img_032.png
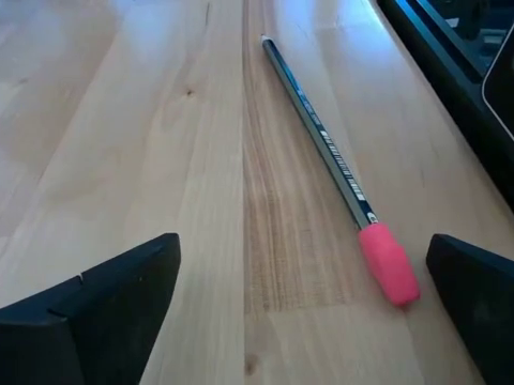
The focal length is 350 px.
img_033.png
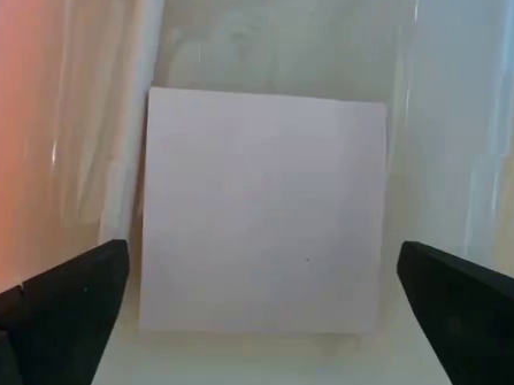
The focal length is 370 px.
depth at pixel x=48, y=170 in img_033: 12cm
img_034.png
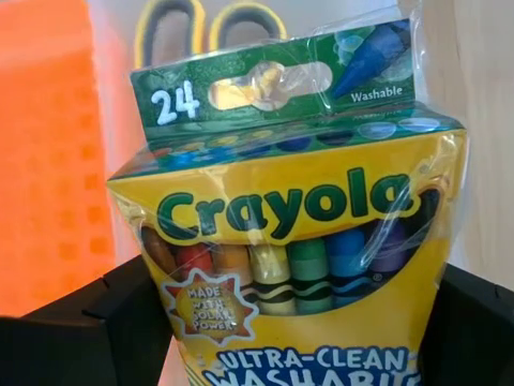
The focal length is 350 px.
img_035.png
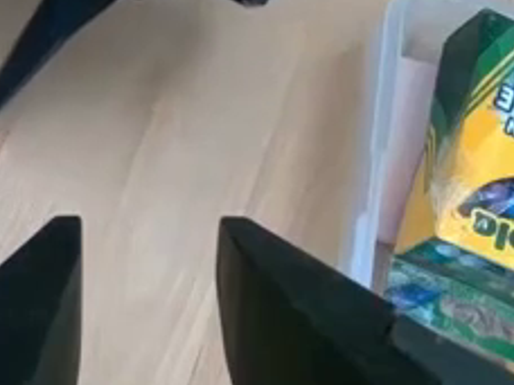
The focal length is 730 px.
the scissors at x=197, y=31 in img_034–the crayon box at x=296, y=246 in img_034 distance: 15cm
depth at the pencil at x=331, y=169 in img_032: 14cm
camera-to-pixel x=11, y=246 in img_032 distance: 14cm
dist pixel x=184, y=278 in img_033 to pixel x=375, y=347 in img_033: 7cm
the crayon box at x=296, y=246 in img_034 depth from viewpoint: 7cm
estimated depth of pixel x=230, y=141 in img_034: 8cm
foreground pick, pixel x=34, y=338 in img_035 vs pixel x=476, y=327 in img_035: pixel x=34, y=338 in img_035
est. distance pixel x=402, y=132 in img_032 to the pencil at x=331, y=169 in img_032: 4cm
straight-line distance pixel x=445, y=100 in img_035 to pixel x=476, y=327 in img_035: 8cm
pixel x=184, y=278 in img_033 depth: 12cm
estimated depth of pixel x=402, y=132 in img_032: 15cm
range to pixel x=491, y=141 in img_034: 17cm
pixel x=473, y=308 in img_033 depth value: 8cm
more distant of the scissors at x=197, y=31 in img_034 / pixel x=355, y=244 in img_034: the scissors at x=197, y=31 in img_034
